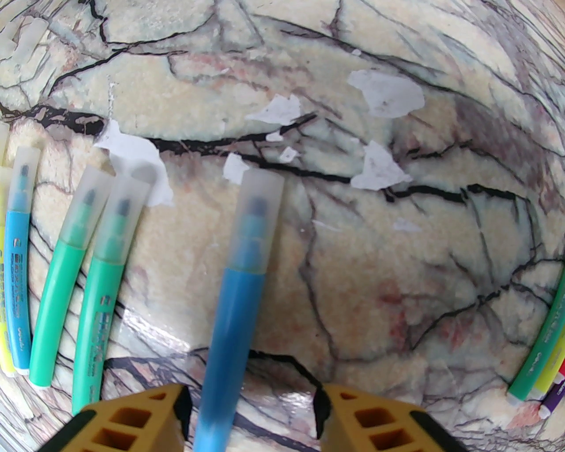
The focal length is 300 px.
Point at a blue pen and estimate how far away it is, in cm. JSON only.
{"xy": [234, 300], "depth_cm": 10.3}
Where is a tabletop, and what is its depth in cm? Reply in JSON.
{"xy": [419, 273], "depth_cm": 10.6}
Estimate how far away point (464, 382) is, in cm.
10.1
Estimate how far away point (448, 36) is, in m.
0.10
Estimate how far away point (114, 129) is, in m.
0.12
